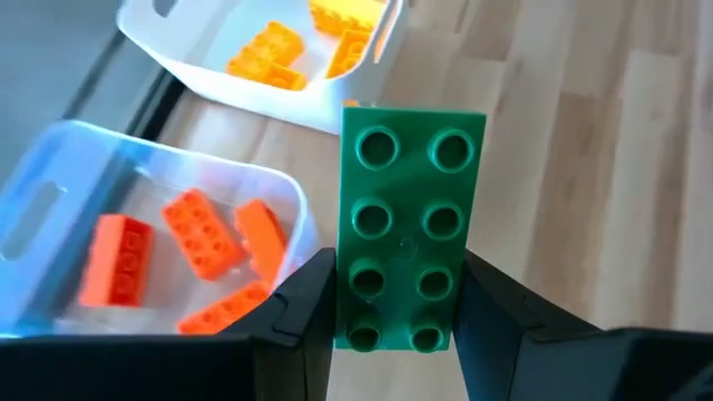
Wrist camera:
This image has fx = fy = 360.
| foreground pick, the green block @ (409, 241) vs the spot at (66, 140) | The green block @ (409, 241). |
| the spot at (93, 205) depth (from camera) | 28 centimetres. |
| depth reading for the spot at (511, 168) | 26 centimetres. |
